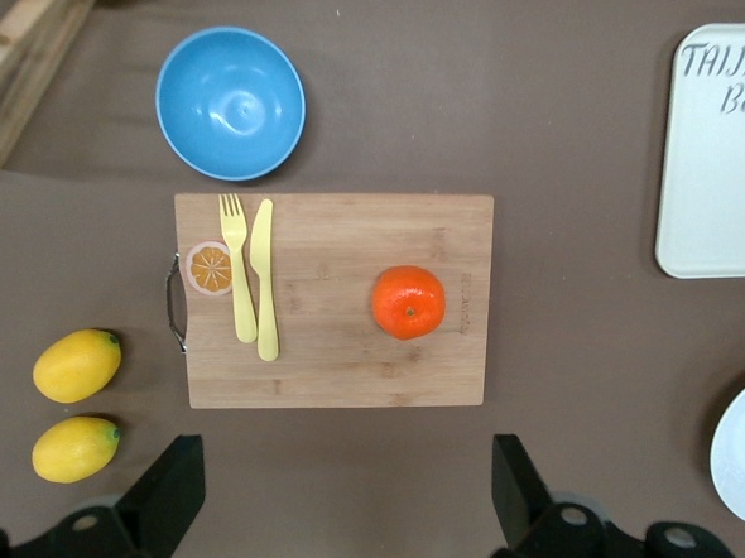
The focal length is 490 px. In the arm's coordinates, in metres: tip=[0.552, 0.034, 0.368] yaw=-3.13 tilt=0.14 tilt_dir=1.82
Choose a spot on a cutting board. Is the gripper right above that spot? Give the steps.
Cutting board: pixel (335, 241)
Where the gripper would land: (358, 243)
Offset right in the image ≈ -0.025 m
Offset up in the image ≈ 0.002 m
Image right, in the arm's axes = (cos(yaw), sin(yaw)) = (cos(-3.13), sin(-3.13)) = (-1.000, -0.012)
Image up, in the arm's axes = (-sin(yaw), cos(yaw)) = (0.012, -1.000)
Move = offset right * image right + offset up * image up = -0.025 * (-1.000, -0.012) + 0.002 * (0.012, -1.000) = (0.025, -0.002) m
New position = tip + move = (0.552, 0.034) + (0.025, -0.002) = (0.577, 0.032) m
Distance to move = sqrt(0.025^2 + (-0.002)^2) = 0.025 m
Lined up (within 0.02 m)? 0.025 >= 0.02, so no
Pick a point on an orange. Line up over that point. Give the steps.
Orange: pixel (408, 299)
Where the gripper would land: (358, 243)
Offset right in the image ≈ 0.047 m
Offset up in the image ≈ -0.046 m
Image right, in the arm's axes = (cos(yaw), sin(yaw)) = (cos(-3.13), sin(-3.13)) = (-1.000, -0.012)
Image up, in the arm's axes = (-sin(yaw), cos(yaw)) = (0.012, -1.000)
Move = offset right * image right + offset up * image up = 0.047 * (-1.000, -0.012) + (-0.046) * (0.012, -1.000) = (-0.048, 0.045) m
New position = tip + move = (0.552, 0.034) + (-0.048, 0.045) = (0.504, 0.079) m
Distance to move = sqrt((-0.048)^2 + 0.045^2) = 0.066 m
Lined up to begin with (within 0.02 m)? 0.066 >= 0.02, so no
